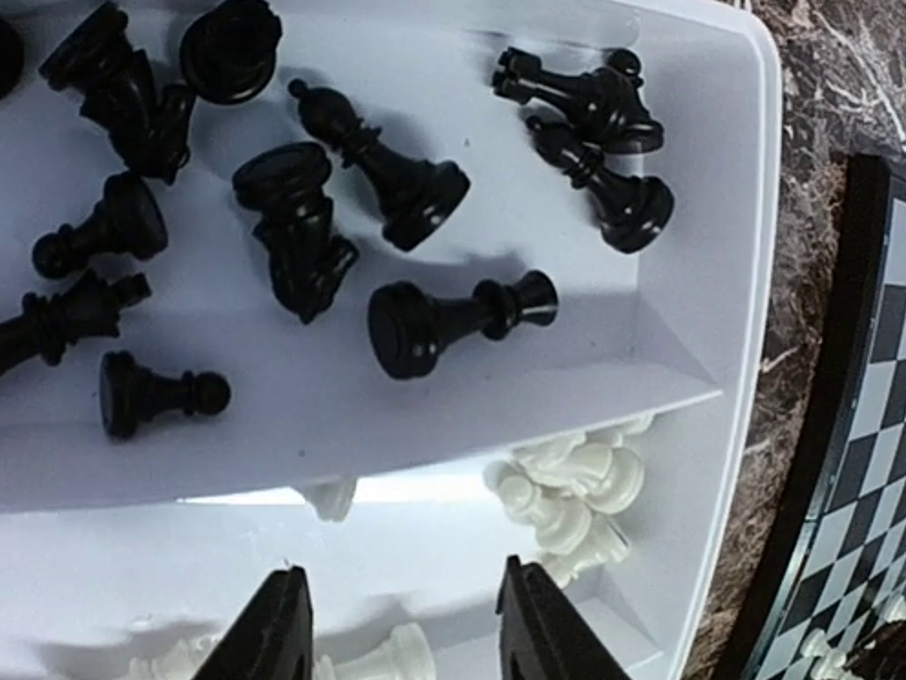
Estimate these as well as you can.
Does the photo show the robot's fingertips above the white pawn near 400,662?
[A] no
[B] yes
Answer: [B]
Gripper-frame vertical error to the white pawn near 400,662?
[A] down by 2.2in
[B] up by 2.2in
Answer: [A]
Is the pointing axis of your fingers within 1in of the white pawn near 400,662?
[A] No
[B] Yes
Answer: [A]
